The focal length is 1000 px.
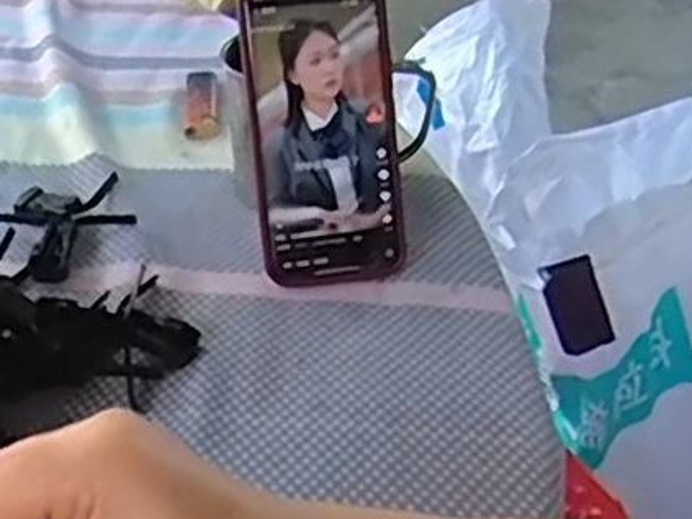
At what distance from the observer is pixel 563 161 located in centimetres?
116.4

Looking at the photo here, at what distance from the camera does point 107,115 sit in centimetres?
68.9

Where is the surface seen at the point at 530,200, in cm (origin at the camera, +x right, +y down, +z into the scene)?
(21.0, -6.7, 115.9)

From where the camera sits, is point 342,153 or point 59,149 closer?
point 342,153

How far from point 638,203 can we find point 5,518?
2.505 feet

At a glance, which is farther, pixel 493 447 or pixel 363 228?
pixel 363 228

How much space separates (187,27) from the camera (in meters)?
0.82

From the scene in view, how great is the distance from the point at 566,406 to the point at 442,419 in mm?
616

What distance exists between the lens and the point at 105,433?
10.55 inches

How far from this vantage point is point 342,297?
53.6 cm

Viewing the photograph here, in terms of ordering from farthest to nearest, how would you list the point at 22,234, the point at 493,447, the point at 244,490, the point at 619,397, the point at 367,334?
1. the point at 619,397
2. the point at 22,234
3. the point at 367,334
4. the point at 493,447
5. the point at 244,490

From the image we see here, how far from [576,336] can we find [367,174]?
0.49 meters

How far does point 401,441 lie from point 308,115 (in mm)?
178

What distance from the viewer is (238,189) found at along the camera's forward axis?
60.0cm

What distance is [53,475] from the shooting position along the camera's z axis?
0.26 meters

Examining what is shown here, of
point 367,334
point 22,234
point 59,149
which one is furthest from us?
point 59,149

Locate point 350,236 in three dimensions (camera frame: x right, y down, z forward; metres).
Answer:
(0.002, -0.012, 0.537)

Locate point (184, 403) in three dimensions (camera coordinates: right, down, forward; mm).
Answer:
(-76, 68, 468)

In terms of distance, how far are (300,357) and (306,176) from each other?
99 mm

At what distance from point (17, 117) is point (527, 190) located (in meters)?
0.65

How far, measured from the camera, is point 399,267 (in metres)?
0.54

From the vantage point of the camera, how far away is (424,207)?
0.59 m

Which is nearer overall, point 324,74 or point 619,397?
point 324,74
